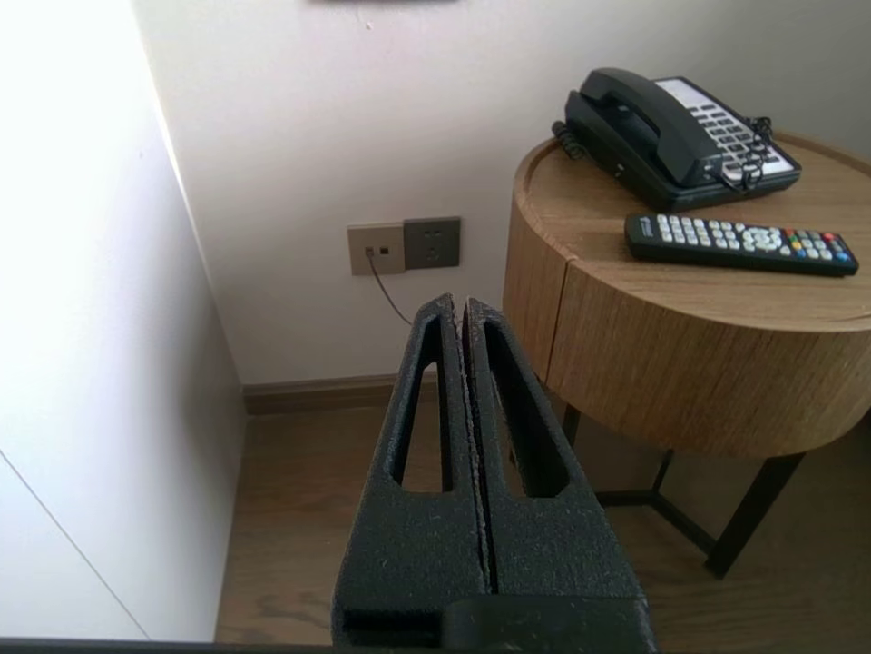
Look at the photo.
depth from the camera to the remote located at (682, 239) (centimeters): 49.4
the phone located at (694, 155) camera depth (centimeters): 52.8
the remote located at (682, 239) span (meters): 0.184
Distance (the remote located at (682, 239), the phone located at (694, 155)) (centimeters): 9.2
